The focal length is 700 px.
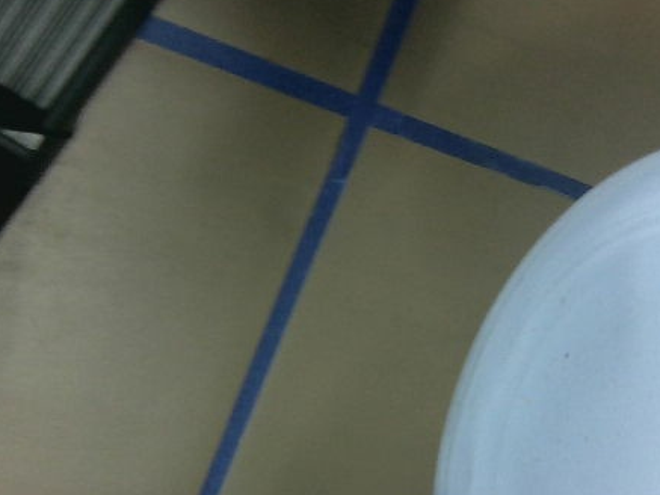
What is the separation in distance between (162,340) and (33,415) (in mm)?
68

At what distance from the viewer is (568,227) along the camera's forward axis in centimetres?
17.9

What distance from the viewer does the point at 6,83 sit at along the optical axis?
0.26 metres

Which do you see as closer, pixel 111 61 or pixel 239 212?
pixel 111 61

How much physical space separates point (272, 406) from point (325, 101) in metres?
0.15

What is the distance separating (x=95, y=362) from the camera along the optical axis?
32.4 centimetres

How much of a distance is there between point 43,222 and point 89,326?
50 millimetres

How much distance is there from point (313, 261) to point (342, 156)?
0.05m

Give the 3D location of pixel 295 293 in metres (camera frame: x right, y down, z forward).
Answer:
(-0.016, 0.022, 0.332)

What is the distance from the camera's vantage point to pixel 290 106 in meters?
0.30

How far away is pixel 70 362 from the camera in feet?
1.05

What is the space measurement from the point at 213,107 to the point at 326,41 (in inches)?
2.12

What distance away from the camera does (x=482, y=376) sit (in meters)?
0.18

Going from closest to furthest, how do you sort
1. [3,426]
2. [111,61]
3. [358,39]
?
[111,61] < [358,39] < [3,426]

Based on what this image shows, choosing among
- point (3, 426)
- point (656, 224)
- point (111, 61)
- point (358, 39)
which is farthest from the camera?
point (3, 426)

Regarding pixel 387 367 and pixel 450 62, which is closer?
pixel 450 62

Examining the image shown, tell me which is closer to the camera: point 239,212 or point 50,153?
point 50,153

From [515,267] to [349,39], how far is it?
13.9 centimetres

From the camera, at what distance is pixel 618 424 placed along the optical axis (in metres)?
0.20

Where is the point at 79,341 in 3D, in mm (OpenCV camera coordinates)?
(-111, 42, 319)

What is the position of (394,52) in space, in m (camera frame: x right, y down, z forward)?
(0.028, -0.083, 0.303)

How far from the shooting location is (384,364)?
0.36 meters

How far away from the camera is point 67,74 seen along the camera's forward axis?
26.6 centimetres
